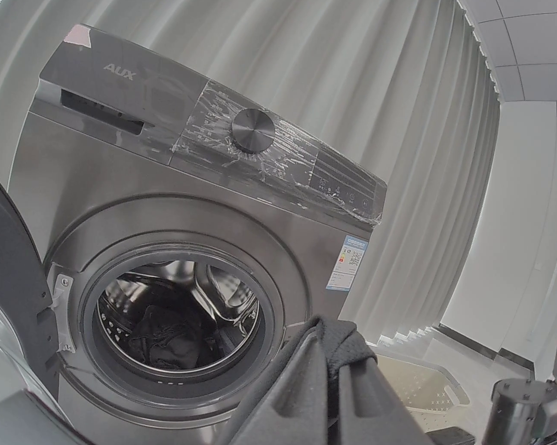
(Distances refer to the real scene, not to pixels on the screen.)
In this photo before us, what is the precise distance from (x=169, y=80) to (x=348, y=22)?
0.935 meters

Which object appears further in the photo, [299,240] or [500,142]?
[500,142]

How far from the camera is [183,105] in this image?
24.8 centimetres

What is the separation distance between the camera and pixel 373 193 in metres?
0.396

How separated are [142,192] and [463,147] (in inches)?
76.89

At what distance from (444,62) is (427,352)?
2.188 meters

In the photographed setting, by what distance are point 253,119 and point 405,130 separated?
1.001 m

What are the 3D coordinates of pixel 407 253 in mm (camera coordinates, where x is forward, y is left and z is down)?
(1246, -805, 205)

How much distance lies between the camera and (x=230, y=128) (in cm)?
27.4

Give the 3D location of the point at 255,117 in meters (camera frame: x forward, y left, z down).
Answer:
(0.277, 0.034, -0.135)

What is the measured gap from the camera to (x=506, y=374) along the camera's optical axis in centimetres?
103.5

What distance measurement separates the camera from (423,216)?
1226 millimetres

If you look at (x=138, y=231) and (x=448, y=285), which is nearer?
(x=138, y=231)

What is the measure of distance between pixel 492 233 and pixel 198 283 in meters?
2.586

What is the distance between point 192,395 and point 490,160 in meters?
2.941

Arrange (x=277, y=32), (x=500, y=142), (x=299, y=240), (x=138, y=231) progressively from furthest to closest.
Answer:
(x=500, y=142) → (x=277, y=32) → (x=299, y=240) → (x=138, y=231)

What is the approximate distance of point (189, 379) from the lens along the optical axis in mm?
405

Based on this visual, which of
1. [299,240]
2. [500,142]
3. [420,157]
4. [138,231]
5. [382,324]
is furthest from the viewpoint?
[500,142]

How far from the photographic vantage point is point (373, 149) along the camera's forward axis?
96.8 cm

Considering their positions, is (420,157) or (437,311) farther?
(437,311)

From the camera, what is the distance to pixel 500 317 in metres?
1.383

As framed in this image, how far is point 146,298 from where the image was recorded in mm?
562

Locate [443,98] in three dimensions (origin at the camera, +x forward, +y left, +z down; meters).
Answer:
(1.065, -1.034, -0.824)
